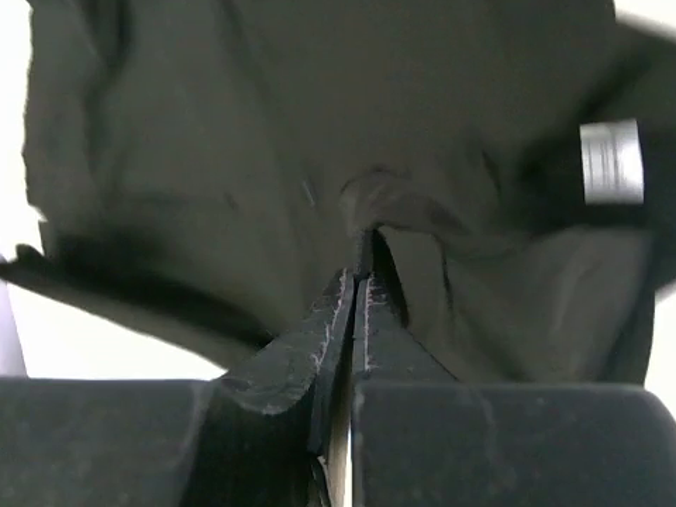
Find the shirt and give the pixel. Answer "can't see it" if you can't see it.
(269, 119)

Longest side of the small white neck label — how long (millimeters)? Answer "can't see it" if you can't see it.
roughly 49 mm

